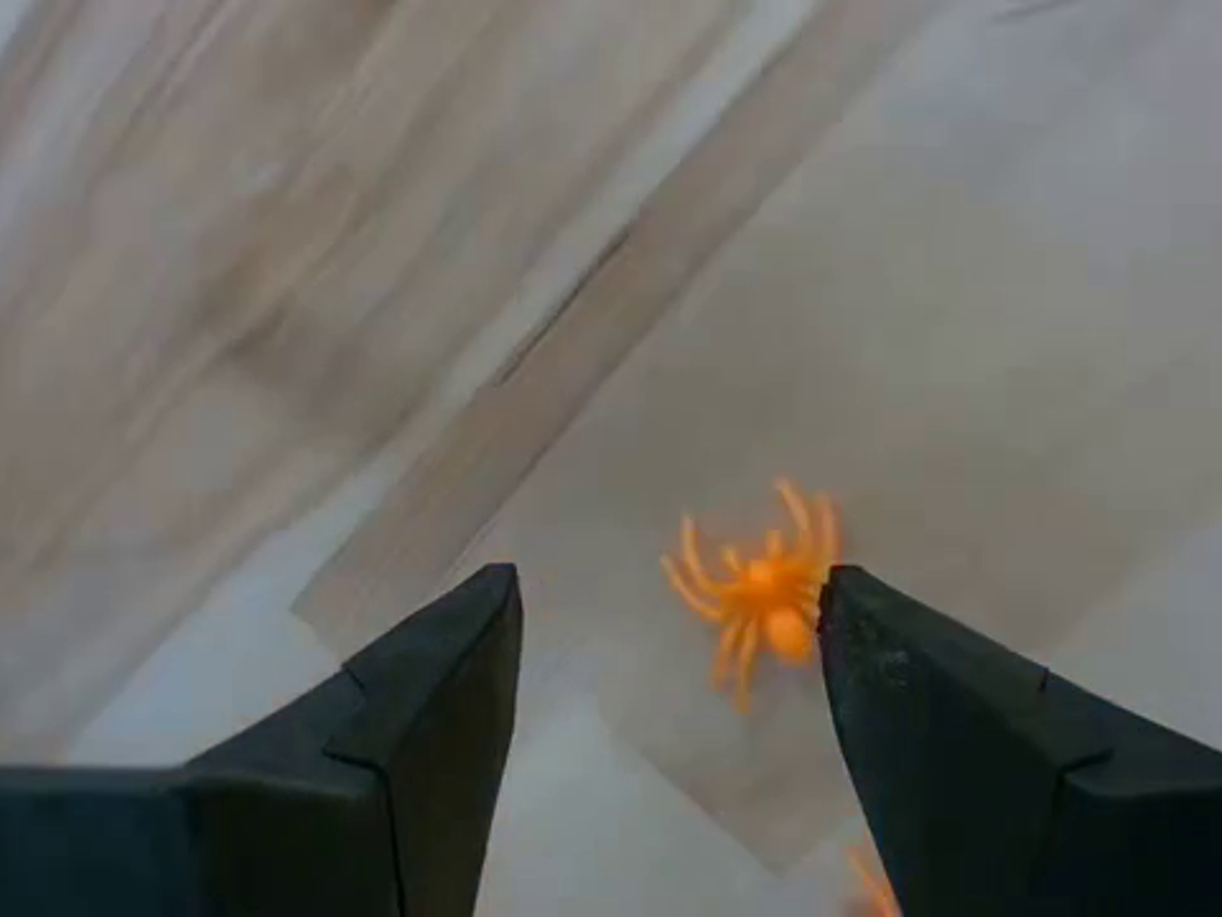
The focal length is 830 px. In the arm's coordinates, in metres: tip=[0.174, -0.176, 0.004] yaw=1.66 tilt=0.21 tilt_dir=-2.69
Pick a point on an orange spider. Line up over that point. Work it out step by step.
Orange spider: at (754, 594)
Where the gripper would land: (678, 574)
Error right in the picture ≈ 0.012 m
Error up in the picture ≈ -0.003 m
Picture right, in the arm's axes = (cos(yaw), sin(yaw)) = (cos(1.66), sin(1.66)) = (-0.089, 0.996)
Picture up, in the arm's axes = (-sin(yaw), cos(yaw)) = (-0.996, -0.089)
Move = error right × picture right + error up × picture up = 0.012 × (-0.089, 0.996) + (-0.003) × (-0.996, -0.089) = (0.002, 0.012) m
Goal = tip + move = (0.174, -0.176) + (0.002, 0.012) = (0.176, -0.164) m
Distance to move = √(0.002² + 0.012²) = 0.012 m
Lined up before moving (within 0.02 m)? 0.012 < 0.02, so yes
